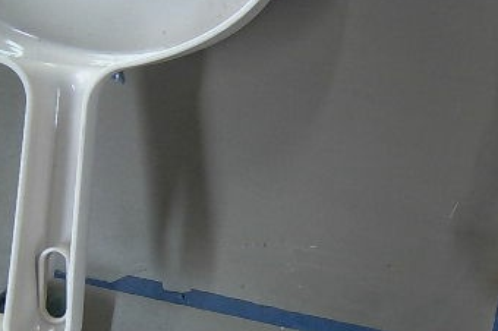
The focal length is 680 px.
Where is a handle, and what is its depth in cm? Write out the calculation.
Position in the image: (49, 237)
Edges: (17, 210), (85, 216)
Span in the image = sqrt((85 - 17)**2 + (216 - 210)**2) = 68 px
True span ~ 2.7 cm
Distance from the camera = focal length * true span / span in the image = 680 * 2.7 / 68 = 27.0 cm
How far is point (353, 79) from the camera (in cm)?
36.1
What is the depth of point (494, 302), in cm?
37.8
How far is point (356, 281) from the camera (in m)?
0.38
